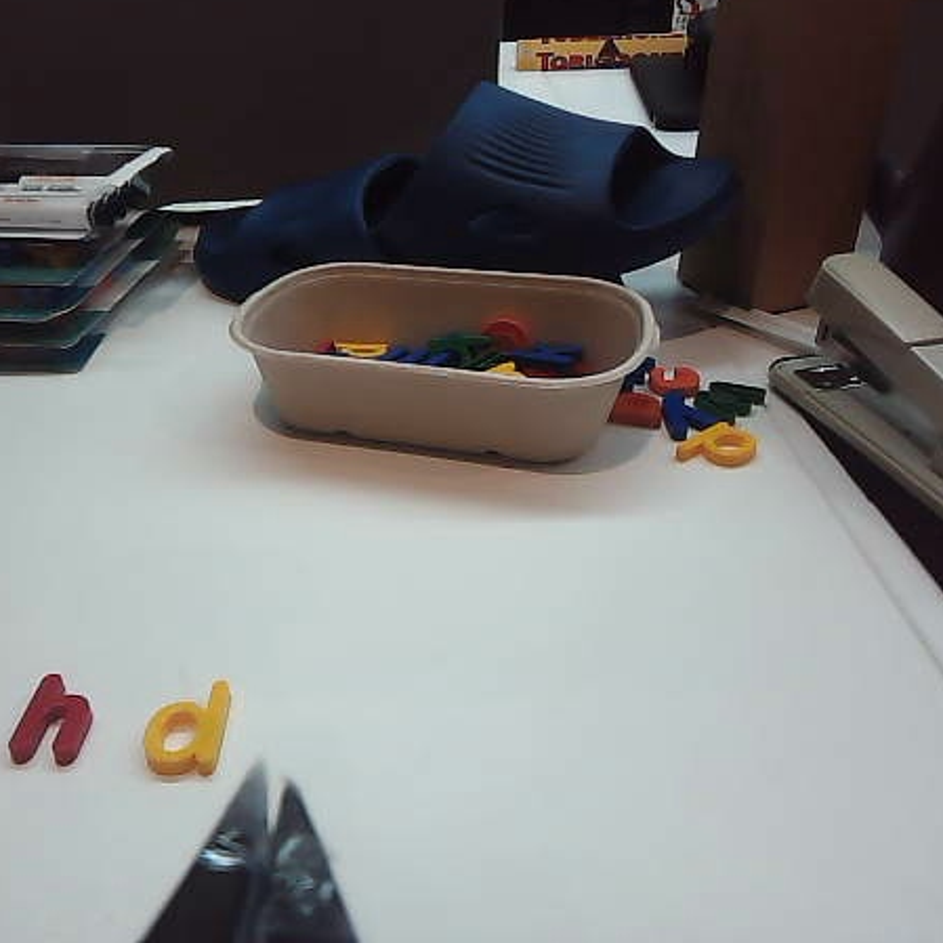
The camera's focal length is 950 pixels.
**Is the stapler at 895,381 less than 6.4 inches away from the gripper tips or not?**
no

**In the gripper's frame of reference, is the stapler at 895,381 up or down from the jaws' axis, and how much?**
down by 4.1 inches

